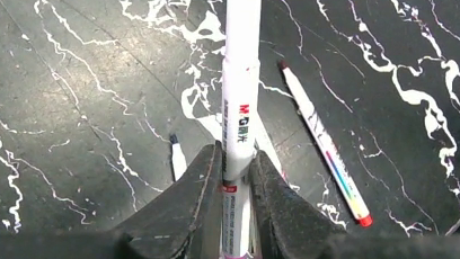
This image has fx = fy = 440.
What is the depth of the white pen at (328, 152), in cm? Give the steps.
Physical size: about 13.4 cm
Endpoints: (281, 61), (367, 225)
Apparent size = sqrt((367 - 281)^2 + (225 - 61)^2) = 185 px
Distance = focal length * physical size / apparent size = 440 * 13.4 / 185 = 31.9 cm
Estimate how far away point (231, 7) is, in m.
0.105
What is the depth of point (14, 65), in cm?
26.1
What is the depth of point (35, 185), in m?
0.259
